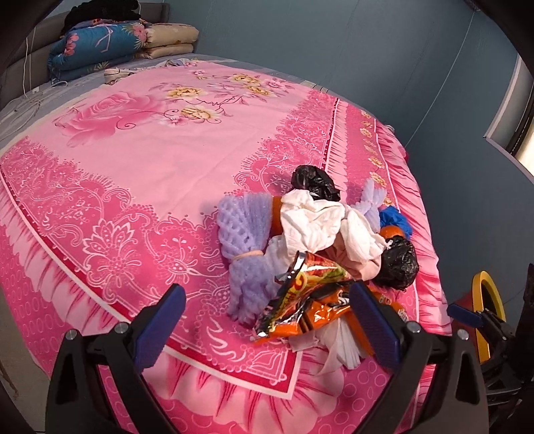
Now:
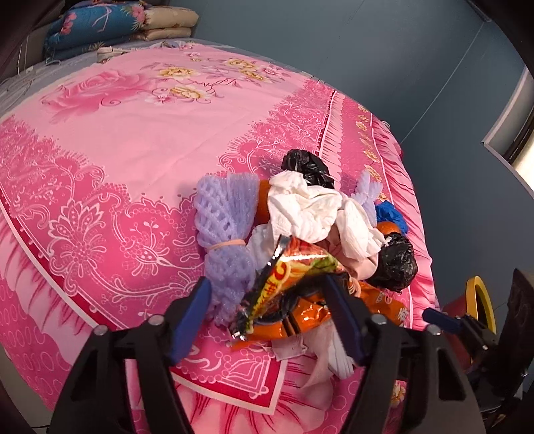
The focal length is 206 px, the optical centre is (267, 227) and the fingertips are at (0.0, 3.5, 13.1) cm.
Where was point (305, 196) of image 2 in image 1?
[312, 210]
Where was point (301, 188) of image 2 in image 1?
[308, 203]
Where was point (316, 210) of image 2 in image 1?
[322, 221]
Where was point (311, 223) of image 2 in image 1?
[318, 233]
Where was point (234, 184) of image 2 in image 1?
[250, 202]
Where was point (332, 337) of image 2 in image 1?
[341, 332]
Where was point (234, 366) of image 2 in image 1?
[257, 357]
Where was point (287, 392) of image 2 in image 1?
[303, 379]
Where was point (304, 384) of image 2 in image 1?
[317, 373]
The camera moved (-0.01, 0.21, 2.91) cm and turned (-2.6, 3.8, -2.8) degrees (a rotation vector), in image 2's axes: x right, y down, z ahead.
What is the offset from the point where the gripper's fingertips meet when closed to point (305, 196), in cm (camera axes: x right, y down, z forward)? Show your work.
Same point in image 1: (312, 210)
Lens distortion: small
Corrected for the turn = (312, 210) rotated by (2.6, -3.8, 2.8) degrees = (299, 203)
Shift in y = 203 - 196 = 7 px, too small to triangulate
Depth ~ 16.0 cm
Right of the camera = (x - centre x) * depth / focal length = (305 - 267) * 16.0 / 206 = 3.0 cm
Down from the camera = (y - centre y) * depth / focal length = (196 - 227) * 16.0 / 206 = -2.4 cm
From the fingertips = (right, down, depth) - fingertips = (3.0, -2.4, 16.0) - (0.0, 3.5, 13.1) = (3.0, -5.9, 2.9) cm
Between the fingers? no
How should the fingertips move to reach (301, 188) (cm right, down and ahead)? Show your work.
Same point in image 1: (308, 203)
Lens distortion: small
Corrected for the turn = (308, 203) rotated by (2.6, -3.8, 2.8) degrees = (296, 195)
Shift in y = 195 - 188 = 7 px, too small to triangulate
Depth ~ 15.7 cm
Right of the camera = (x - centre x) * depth / focal length = (301 - 267) * 15.7 / 206 = 2.6 cm
Down from the camera = (y - centre y) * depth / focal length = (188 - 227) * 15.7 / 206 = -3.0 cm
From the fingertips = (right, down, depth) - fingertips = (2.6, -3.0, 15.7) - (0.0, 3.5, 13.1) = (2.6, -6.5, 2.6) cm
Between the fingers? no
